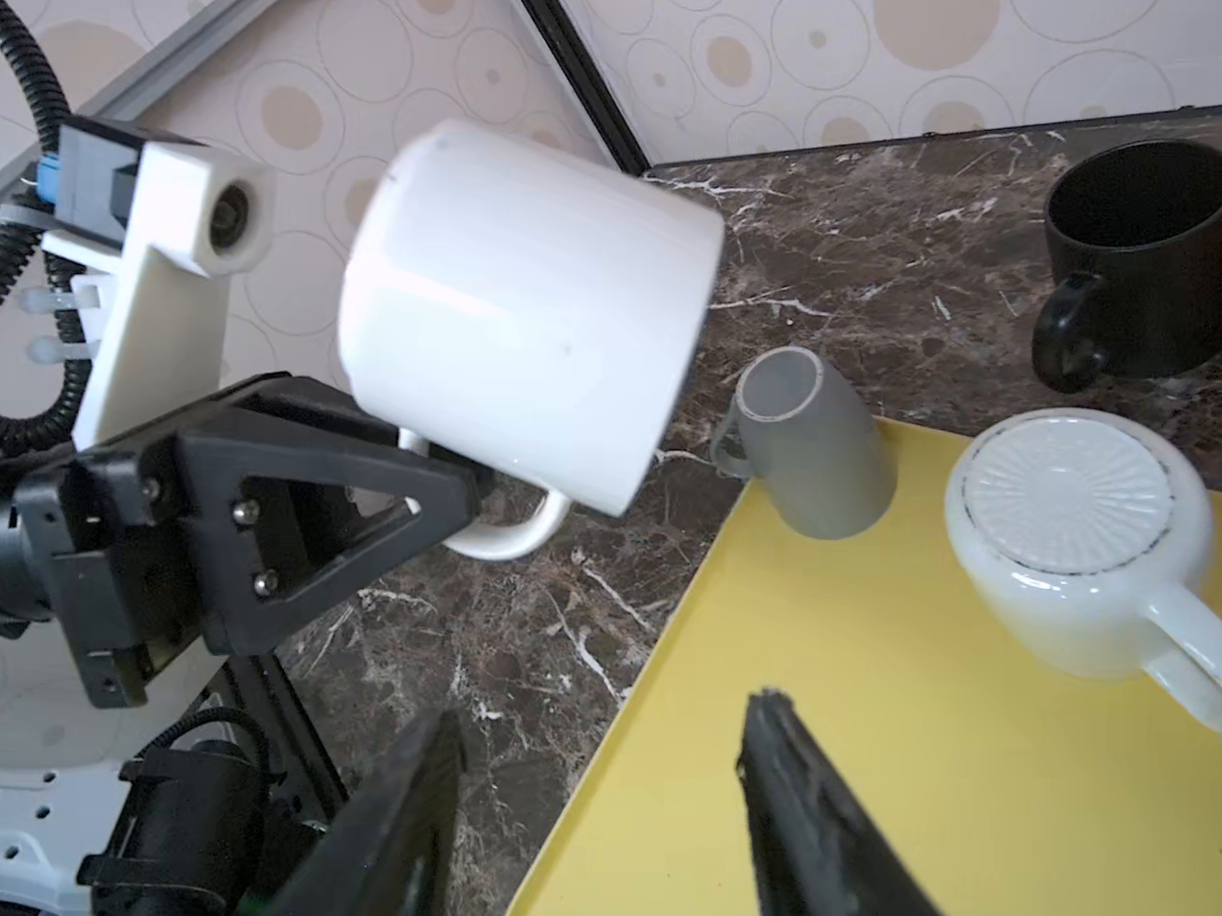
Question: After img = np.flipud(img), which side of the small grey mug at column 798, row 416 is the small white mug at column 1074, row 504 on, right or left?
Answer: right

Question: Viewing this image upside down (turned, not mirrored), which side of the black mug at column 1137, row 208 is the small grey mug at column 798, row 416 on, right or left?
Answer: right

